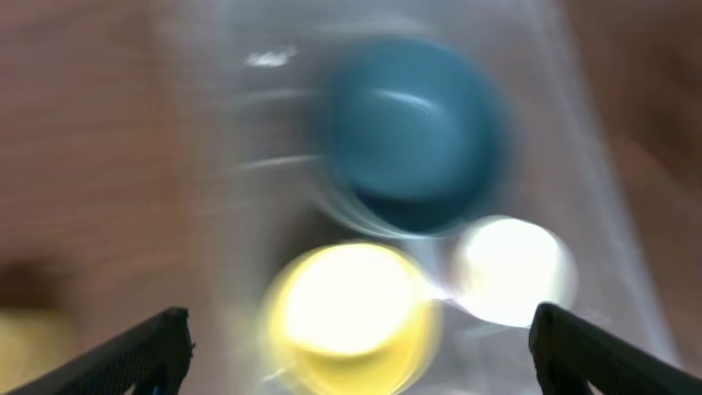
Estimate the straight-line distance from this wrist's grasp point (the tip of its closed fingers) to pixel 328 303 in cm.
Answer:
21.8

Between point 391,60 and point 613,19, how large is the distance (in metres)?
0.38

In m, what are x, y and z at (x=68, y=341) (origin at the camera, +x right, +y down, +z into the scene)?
(-0.241, 0.121, 0.298)

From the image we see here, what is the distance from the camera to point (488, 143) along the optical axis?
0.31m

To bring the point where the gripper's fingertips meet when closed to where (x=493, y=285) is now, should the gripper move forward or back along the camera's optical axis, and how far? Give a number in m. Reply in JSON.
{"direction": "forward", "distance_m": 0.166}

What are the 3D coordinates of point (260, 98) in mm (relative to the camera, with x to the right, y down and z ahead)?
(-97, -104, 369)

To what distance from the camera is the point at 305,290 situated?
0.950 feet

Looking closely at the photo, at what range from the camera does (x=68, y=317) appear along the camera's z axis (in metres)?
0.30

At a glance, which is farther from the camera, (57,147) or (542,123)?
(542,123)

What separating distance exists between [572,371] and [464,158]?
279mm

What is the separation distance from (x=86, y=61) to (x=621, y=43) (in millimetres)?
638

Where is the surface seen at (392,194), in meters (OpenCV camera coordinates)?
(0.037, -0.003, 0.344)

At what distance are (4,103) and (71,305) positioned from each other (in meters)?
0.20

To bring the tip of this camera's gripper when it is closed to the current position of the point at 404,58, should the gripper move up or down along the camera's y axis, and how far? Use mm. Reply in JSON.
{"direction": "up", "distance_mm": 153}

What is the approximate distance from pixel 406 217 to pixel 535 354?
244 mm

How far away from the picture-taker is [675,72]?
477 millimetres

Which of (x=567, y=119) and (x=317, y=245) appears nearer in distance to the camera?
(x=317, y=245)

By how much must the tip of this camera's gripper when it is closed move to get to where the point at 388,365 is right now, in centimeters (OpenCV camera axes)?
(2.9, 10.4, 19.6)

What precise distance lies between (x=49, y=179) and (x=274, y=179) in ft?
0.66

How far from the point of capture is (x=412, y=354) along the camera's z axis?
0.28 m

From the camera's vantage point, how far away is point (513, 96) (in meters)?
0.42

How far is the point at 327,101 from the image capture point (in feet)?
1.25

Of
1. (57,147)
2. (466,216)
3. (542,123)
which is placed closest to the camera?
(466,216)

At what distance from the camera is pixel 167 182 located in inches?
13.28

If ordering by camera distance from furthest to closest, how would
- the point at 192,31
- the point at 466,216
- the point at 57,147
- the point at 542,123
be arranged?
the point at 542,123 > the point at 192,31 > the point at 57,147 > the point at 466,216

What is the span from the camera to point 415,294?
28.9cm

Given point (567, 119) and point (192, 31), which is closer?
point (192, 31)
